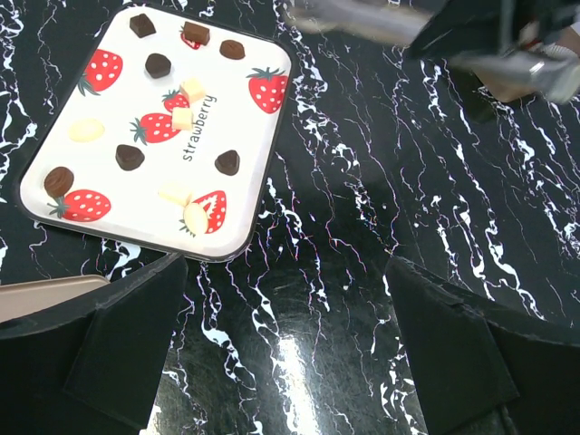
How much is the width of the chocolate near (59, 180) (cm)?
3.4
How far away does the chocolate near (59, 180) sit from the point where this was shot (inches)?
15.4
